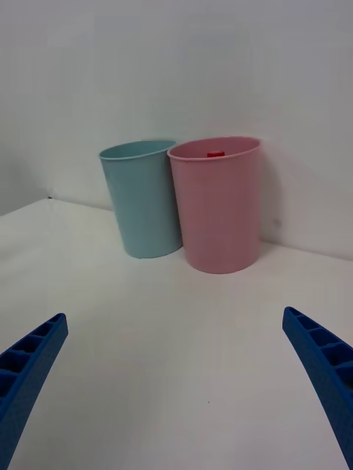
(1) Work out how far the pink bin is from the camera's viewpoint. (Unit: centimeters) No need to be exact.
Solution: 48 cm
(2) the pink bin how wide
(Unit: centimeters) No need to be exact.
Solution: 15 cm
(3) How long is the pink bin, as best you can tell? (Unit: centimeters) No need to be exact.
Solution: 26 cm
